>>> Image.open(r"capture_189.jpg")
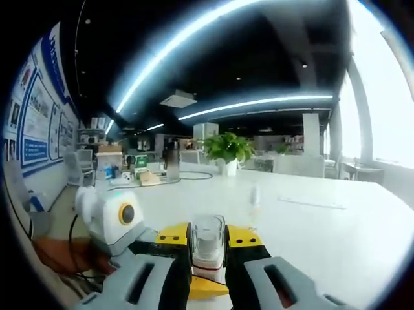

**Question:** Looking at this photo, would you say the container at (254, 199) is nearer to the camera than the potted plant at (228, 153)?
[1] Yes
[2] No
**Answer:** 1

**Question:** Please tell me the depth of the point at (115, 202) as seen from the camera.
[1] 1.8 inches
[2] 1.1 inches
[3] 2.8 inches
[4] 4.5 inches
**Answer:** 4

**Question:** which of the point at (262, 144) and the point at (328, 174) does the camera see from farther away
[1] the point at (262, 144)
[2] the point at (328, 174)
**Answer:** 1

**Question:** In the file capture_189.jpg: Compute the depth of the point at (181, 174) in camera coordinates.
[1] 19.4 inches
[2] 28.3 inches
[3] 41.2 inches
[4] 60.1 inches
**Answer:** 3

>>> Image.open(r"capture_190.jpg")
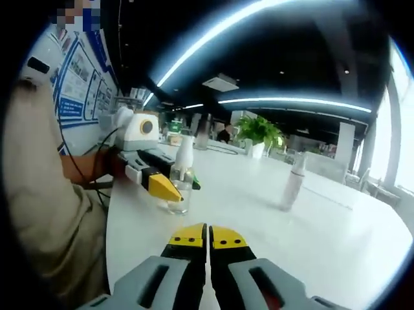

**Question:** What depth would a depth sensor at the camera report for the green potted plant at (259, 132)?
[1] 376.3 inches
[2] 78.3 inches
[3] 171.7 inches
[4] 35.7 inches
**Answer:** 4

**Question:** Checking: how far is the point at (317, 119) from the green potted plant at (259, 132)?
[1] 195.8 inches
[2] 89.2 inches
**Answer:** 1

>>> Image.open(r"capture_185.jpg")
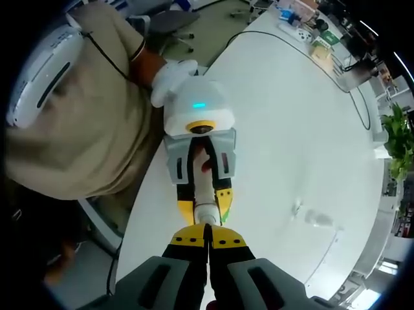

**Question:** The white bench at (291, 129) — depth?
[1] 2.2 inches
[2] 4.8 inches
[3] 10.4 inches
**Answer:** 3

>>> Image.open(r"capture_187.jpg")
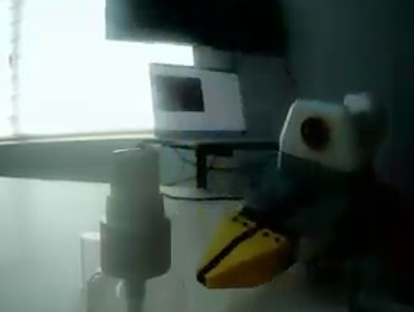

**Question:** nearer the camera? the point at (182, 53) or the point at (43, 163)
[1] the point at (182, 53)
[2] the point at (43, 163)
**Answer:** 1

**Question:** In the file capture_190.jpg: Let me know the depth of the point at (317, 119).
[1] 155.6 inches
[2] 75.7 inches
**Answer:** 1

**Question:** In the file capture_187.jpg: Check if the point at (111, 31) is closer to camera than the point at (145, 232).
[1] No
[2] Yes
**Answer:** 1

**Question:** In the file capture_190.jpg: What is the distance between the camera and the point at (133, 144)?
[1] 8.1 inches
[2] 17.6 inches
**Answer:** 1

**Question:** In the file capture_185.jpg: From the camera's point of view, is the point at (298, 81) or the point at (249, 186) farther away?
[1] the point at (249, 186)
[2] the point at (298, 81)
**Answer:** 2

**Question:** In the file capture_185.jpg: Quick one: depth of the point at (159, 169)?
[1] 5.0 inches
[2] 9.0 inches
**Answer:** 2

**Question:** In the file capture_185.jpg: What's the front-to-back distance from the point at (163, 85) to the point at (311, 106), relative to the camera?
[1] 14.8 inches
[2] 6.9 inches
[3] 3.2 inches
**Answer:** 2

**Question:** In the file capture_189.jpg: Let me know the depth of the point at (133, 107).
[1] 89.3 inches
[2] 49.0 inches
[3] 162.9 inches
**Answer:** 3

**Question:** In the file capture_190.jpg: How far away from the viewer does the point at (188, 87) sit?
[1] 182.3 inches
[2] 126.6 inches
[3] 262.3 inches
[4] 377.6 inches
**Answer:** 1

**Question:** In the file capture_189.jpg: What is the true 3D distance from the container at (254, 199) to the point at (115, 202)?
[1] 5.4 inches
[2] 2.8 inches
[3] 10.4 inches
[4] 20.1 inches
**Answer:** 3

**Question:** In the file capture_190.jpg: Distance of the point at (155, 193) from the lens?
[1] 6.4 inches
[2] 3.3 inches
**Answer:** 1

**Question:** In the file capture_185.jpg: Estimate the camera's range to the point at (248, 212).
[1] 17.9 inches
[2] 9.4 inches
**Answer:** 2

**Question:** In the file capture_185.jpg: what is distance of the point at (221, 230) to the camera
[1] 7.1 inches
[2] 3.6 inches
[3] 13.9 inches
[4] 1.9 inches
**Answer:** 2

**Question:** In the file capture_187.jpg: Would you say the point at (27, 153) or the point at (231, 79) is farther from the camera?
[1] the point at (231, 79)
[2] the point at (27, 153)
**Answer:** 2

